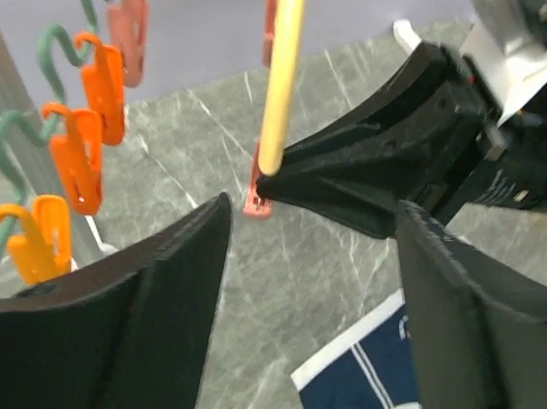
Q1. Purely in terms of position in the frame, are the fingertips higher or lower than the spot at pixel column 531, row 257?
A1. Higher.

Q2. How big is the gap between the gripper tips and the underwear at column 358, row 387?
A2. 0.375 meters.

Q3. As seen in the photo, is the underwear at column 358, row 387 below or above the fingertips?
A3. Below.

